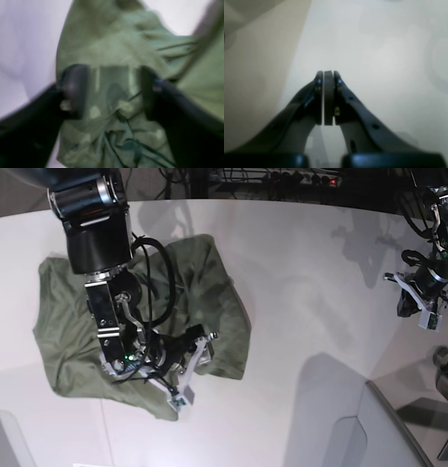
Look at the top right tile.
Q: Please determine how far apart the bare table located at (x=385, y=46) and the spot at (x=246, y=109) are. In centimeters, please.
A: Estimated: 26.3 cm.
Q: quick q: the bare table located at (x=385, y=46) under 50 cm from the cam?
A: Yes.
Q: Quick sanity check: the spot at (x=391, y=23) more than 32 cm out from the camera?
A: No.
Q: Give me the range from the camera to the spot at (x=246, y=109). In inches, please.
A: Depth: 8.6 in.
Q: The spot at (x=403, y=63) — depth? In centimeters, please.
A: About 20.1 cm.
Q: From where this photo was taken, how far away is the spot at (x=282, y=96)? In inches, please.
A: Estimated at 8.4 in.
